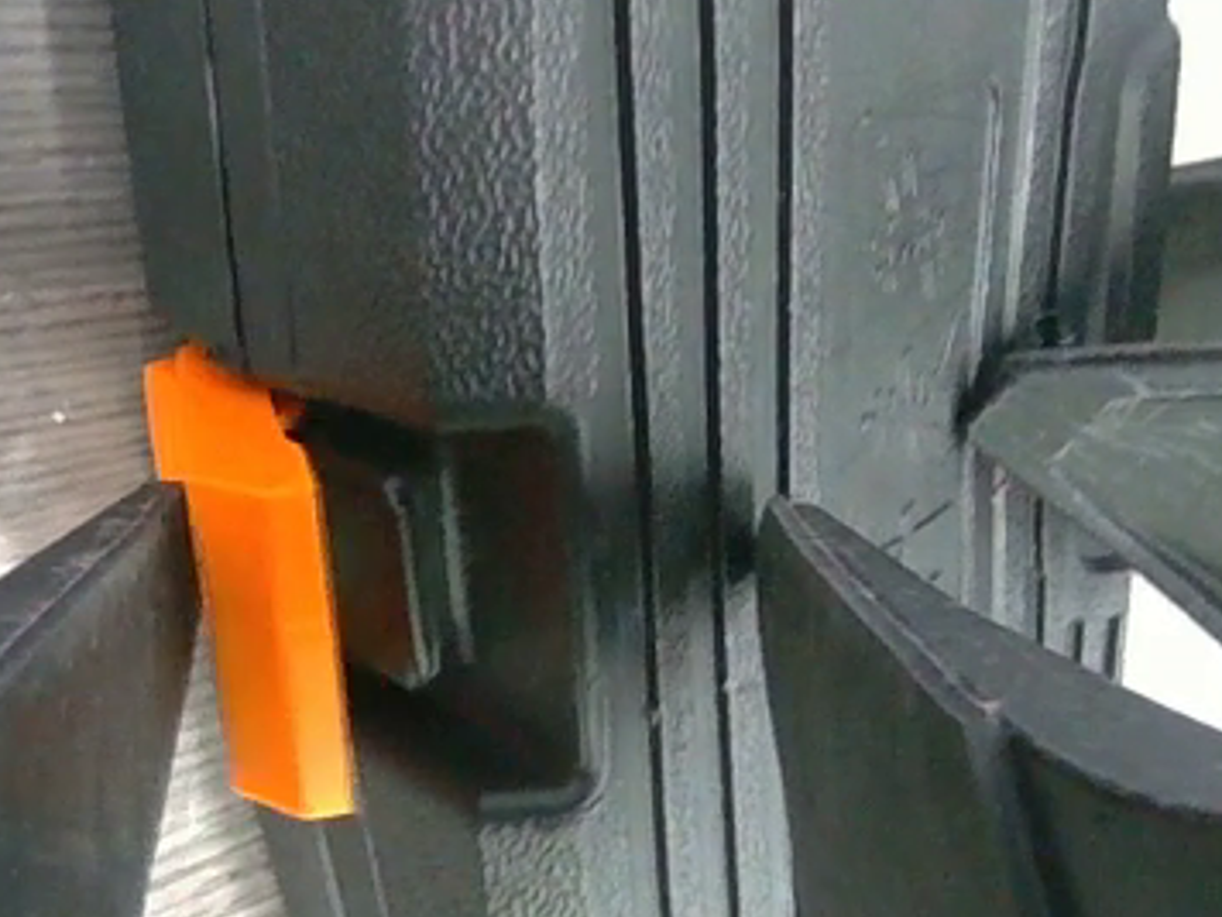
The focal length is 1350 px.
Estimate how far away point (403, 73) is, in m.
0.113
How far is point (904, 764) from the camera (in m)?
0.096
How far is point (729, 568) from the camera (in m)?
0.148
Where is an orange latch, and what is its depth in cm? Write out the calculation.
Pixel: (221, 437)
Edges: (207, 357), (318, 814)
Size in the image = sqrt((318 - 207)^2 + (814 - 357)^2) = 470 px
Physical size: about 4.9 cm
Distance = focal length * physical size / size in the image = 1350 * 4.9 / 470 = 14.1 cm
